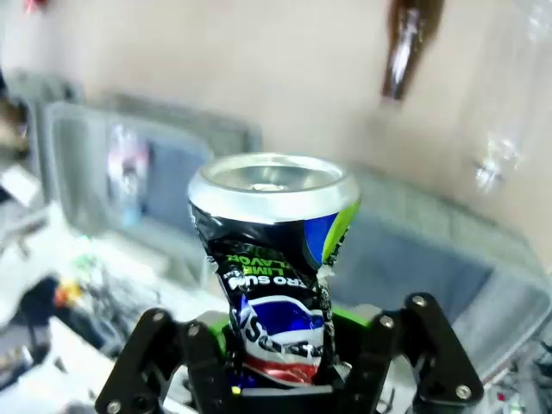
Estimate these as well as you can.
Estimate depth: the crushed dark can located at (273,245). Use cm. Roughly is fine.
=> 9 cm, roughly.
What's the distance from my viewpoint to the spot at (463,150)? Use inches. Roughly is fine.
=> About 12 in from the camera.
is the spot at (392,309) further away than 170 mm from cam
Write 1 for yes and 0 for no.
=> 1
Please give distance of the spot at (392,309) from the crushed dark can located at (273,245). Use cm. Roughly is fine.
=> Roughly 36 cm in a straight line.
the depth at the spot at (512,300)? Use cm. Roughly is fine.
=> 28 cm from the camera.
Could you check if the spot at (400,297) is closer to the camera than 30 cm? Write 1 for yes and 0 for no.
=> 0
